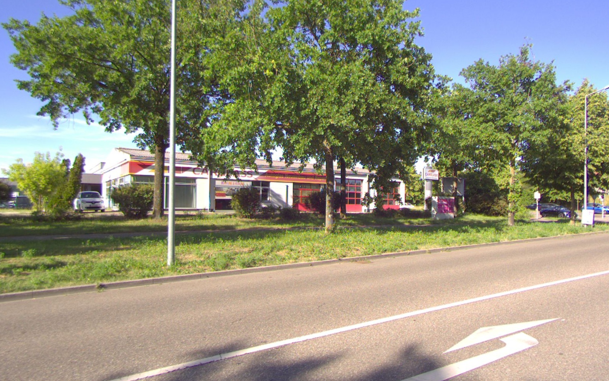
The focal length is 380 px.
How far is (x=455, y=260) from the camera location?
33.9 feet

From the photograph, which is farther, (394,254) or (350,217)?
(350,217)

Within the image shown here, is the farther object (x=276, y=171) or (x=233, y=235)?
(x=276, y=171)

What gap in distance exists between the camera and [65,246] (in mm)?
10341

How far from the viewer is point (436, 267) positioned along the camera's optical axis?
922 centimetres

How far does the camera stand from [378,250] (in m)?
11.9

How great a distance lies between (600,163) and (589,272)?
22.0 metres

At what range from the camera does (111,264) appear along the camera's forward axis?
812cm

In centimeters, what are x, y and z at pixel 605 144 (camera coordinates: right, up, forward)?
(1990, 292, 2572)

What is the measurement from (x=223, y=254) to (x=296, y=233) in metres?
4.71

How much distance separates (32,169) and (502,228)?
2799 cm

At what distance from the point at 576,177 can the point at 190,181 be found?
28193 millimetres

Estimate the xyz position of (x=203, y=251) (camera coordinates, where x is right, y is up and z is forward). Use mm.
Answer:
(-2809, -1617, 10510)

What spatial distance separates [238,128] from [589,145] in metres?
24.0

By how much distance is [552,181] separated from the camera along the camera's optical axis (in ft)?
92.6

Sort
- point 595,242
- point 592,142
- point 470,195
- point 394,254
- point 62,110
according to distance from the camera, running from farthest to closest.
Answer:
1. point 470,195
2. point 592,142
3. point 62,110
4. point 595,242
5. point 394,254

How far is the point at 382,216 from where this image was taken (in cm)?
2611

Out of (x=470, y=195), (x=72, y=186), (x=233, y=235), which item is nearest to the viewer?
(x=233, y=235)

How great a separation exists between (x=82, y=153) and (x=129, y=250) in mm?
29418

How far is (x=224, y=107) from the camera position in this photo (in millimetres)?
14112

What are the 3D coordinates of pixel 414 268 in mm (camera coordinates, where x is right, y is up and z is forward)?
(2620, -1798, 9138)

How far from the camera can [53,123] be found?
20.8 m

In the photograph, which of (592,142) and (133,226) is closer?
(133,226)
